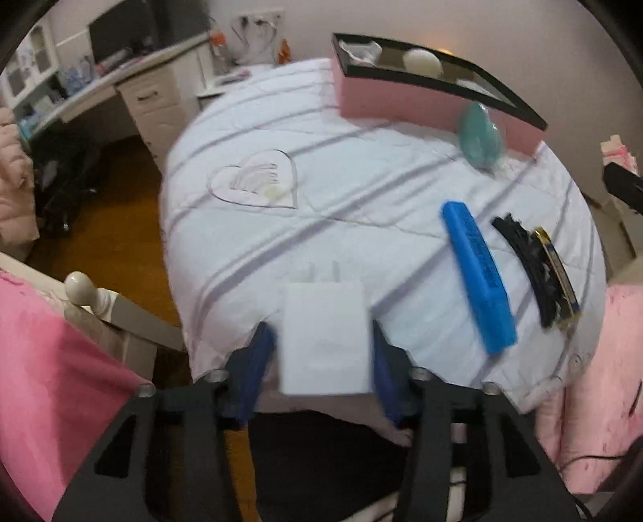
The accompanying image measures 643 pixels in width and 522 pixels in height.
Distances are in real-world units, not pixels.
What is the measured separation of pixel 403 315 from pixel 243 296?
0.08 m

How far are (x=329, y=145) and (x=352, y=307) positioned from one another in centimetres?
14.1

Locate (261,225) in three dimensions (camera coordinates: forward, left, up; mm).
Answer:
(145, 33, 23)

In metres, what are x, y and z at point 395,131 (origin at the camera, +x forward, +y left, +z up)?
(0.203, -0.076, 0.126)

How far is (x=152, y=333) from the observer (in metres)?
0.53

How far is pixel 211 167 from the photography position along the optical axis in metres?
0.17

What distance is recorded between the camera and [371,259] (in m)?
0.13

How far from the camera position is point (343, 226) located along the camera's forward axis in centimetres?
14.5

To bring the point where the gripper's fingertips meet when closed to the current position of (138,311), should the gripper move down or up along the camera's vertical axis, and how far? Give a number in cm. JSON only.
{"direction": "down", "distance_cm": 7.8}

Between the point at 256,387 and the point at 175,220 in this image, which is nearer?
the point at 256,387

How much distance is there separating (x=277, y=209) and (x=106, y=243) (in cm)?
138.8

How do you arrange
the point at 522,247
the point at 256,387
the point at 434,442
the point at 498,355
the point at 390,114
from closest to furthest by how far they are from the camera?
the point at 434,442 → the point at 256,387 → the point at 498,355 → the point at 522,247 → the point at 390,114

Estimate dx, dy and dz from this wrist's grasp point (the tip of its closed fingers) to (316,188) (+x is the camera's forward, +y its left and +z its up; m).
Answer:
(0.029, -0.001, 0.085)

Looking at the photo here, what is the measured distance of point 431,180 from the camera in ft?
0.56

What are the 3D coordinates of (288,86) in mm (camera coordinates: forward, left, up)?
(252, 34, 224)

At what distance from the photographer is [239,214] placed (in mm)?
149

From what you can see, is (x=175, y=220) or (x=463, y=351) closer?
(x=463, y=351)

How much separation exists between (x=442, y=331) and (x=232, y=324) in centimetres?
11.1

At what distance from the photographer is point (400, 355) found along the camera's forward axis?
8.7 cm

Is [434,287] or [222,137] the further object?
[222,137]

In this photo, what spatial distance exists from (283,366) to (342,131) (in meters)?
0.19

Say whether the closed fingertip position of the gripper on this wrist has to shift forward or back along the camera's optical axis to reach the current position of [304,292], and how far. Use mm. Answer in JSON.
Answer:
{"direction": "back", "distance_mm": 23}

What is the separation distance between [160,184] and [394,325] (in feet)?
4.88

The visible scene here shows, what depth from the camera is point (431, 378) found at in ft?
0.23

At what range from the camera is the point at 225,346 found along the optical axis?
0.12 metres

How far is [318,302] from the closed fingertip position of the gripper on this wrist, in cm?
3.1

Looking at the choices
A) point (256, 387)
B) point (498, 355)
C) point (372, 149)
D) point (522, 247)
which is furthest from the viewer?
point (372, 149)
